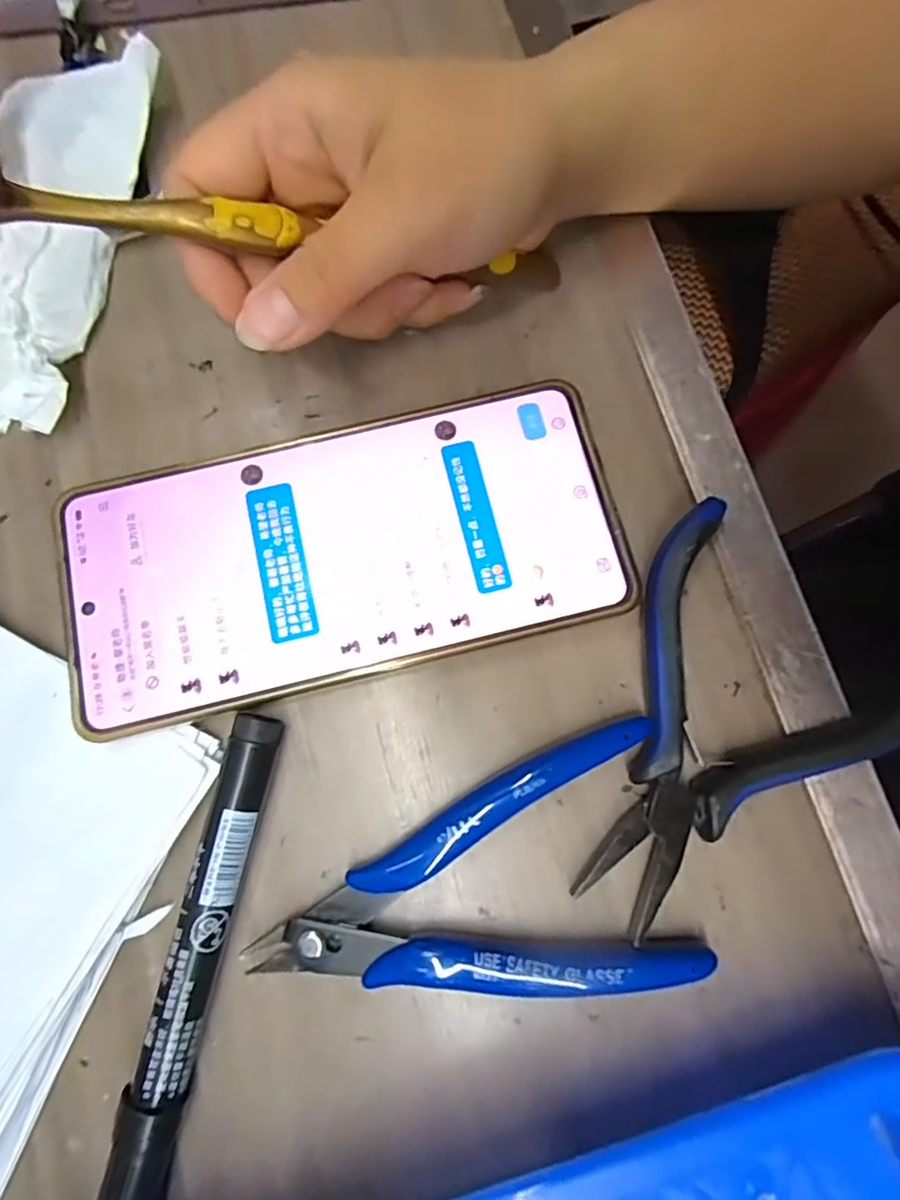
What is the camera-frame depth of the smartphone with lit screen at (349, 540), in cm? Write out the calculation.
Edges: (68, 623), (609, 497)
Actual span parallel to the image plane ≈ 17.0 cm
Span in pixels = √((609 − 68)² + (623 − 497)²) = 555 px
Focal length ≈ 590 px
Distance from the camera = focal length × actual span / span in pixels = 590 × 17.0 / 555 = 18.1 cm
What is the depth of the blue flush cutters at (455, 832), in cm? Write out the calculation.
Edges: (249, 973), (647, 721)
Actual span parallel to the image plane ≈ 12.9 cm
Span in pixels = √((647 − 249)² + (973 − 721)²) = 471 px
Distance from the camera = focal length × actual span / span in pixels = 590 × 12.9 / 471 = 16.2 cm
